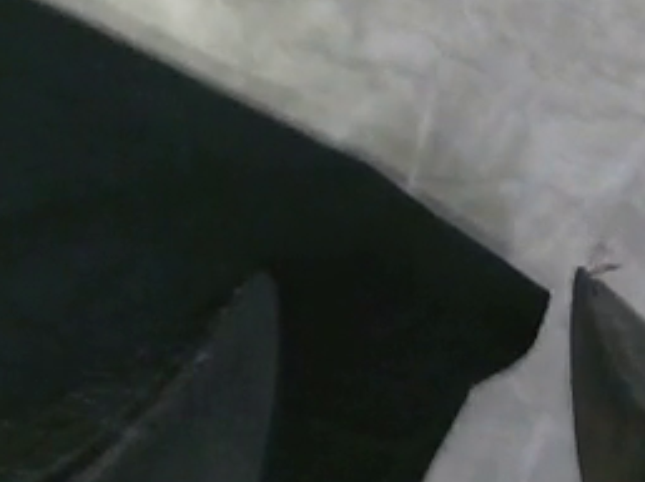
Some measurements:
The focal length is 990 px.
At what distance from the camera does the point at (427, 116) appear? Depth: 15.1 centimeters.
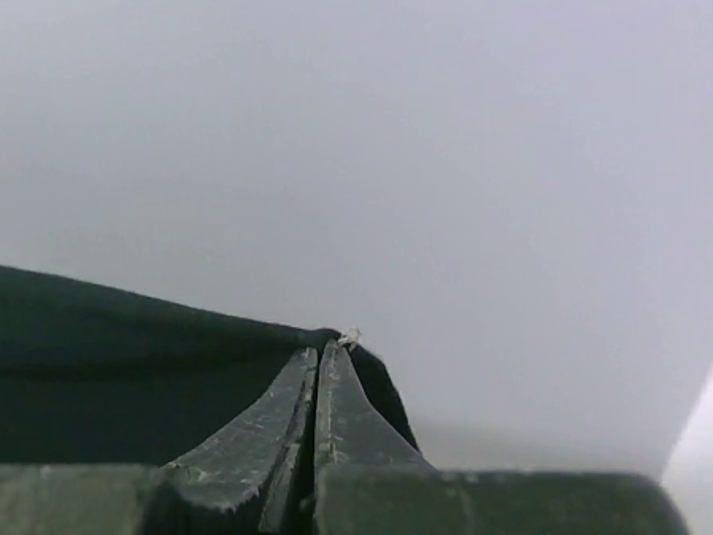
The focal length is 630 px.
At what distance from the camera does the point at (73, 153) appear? Depth: 52.2 centimeters.
